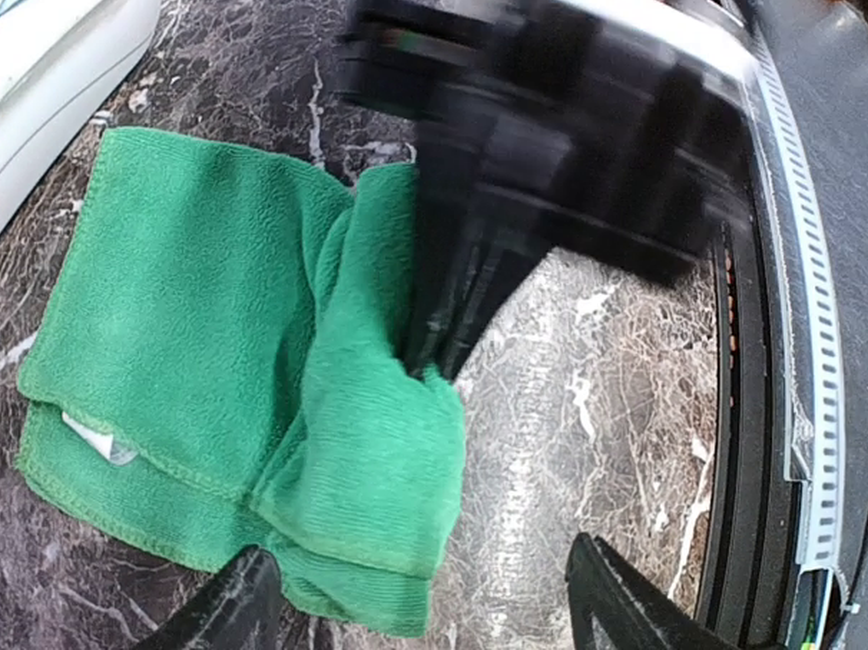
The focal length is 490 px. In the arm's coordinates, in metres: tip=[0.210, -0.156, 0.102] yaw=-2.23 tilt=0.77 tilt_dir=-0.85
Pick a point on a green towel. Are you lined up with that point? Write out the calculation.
Green towel: pixel (227, 317)
Where the gripper would land if it went straight down: (402, 545)
Error right in the picture ≈ -0.062 m
Error up in the picture ≈ 0.076 m
Picture right, in the arm's axes = (cos(yaw), sin(yaw)) = (cos(-2.23), sin(-2.23)) = (-0.612, -0.790)
Picture up, in the arm's axes = (-sin(yaw), cos(yaw)) = (0.790, -0.612)
Move = error right * picture right + error up * picture up = -0.062 * (-0.612, -0.790) + 0.076 * (0.790, -0.612) = (0.098, 0.002) m
Goal = tip + move = (0.210, -0.156) + (0.098, 0.002) = (0.308, -0.154) m
Length of the move = sqrt(0.098^2 + 0.002^2) = 0.098 m
Lined up (within 0.02 m)? 0.098 >= 0.02, so no
